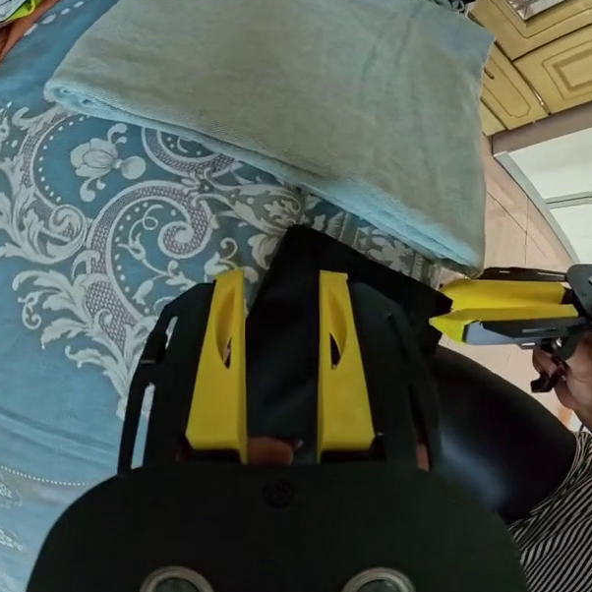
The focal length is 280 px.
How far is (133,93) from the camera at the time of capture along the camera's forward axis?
12.4 centimetres

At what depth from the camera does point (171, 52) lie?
0.433 feet

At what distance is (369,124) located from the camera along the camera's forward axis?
19.2cm

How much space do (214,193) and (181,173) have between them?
0.03 meters

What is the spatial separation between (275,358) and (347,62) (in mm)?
269

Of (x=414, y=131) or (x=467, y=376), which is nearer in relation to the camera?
(x=414, y=131)

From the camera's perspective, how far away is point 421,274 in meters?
0.27

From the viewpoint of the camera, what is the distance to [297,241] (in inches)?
8.79

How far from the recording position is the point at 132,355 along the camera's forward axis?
0.19m

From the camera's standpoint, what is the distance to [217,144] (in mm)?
155

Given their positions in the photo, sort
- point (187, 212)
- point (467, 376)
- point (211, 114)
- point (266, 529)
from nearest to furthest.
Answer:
point (266, 529)
point (211, 114)
point (187, 212)
point (467, 376)

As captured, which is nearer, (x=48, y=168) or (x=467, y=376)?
(x=48, y=168)

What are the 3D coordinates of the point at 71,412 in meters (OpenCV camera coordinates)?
(-0.186, 0.100, 0.172)

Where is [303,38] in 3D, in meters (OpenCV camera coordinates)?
(0.010, -0.216, 0.172)

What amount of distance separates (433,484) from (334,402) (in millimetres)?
33

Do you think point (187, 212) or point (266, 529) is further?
point (187, 212)

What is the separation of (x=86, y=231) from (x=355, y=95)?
242mm

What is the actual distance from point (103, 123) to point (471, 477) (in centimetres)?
54.0

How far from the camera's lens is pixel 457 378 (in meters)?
0.29

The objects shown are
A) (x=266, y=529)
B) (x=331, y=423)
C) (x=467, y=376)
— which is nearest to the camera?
(x=266, y=529)

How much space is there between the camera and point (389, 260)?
0.850ft

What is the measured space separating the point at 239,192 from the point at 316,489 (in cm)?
20.8

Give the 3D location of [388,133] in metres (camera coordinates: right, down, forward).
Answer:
(0.079, -0.134, 0.200)
